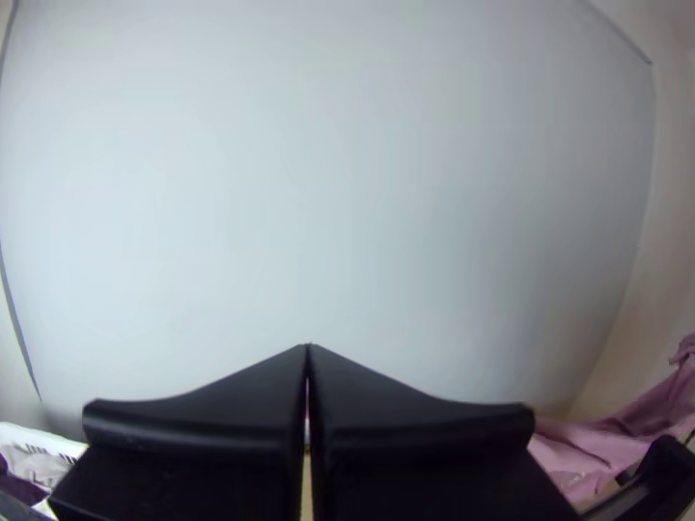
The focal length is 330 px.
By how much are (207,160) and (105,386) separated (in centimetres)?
59.7

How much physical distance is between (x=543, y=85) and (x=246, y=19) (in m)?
0.686

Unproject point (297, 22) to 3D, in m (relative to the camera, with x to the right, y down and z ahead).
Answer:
(-0.077, -0.443, 0.499)

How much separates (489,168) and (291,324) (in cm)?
53.2

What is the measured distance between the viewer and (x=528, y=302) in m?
0.772

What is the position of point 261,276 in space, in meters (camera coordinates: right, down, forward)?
(-0.161, 0.030, 0.607)

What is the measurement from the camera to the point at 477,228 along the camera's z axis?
26.87 inches

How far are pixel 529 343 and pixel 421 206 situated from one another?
52.7cm

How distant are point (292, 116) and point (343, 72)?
12.7cm

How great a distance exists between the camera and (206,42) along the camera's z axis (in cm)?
47.4

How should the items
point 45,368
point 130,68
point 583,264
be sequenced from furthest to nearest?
point 583,264 → point 45,368 → point 130,68

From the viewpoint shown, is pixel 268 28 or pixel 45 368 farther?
pixel 45 368

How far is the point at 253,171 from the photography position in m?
0.559

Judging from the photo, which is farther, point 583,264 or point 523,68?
point 583,264

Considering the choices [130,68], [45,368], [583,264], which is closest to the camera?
[130,68]

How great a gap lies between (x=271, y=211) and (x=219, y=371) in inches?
14.17

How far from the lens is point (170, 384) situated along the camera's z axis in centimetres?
63.7

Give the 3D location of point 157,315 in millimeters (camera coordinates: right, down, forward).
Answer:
(-381, 113, 590)

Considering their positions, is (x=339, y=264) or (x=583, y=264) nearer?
(x=339, y=264)

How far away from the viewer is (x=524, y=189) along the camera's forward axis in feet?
2.258

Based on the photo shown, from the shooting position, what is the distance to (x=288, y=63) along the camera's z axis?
51.9 centimetres

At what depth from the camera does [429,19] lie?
1.777 feet

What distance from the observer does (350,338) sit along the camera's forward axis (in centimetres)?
68.1
